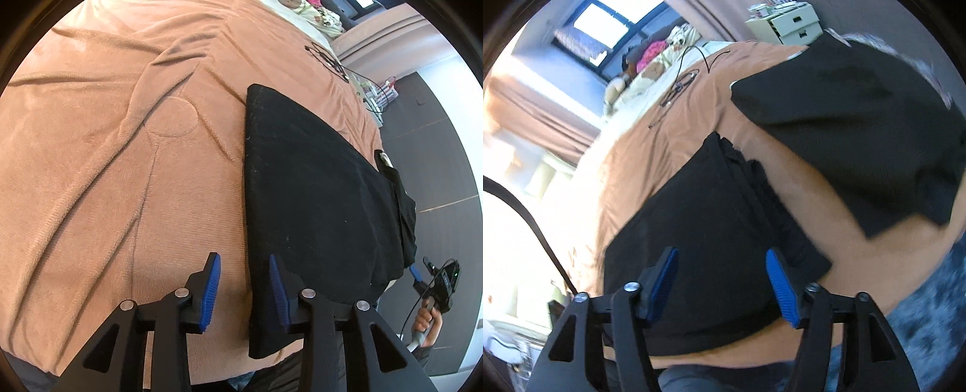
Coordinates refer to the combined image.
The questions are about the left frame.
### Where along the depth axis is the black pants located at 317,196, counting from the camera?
Its depth is about 7.6 in.

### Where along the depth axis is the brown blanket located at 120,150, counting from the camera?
Its depth is about 4.3 in.

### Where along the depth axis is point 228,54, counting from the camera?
Its depth is about 8.0 in.

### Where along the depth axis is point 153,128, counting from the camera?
Its depth is about 5.0 in.

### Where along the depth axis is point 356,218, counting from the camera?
Its depth is about 8.9 in.

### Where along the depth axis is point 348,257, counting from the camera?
Its depth is about 7.8 in.

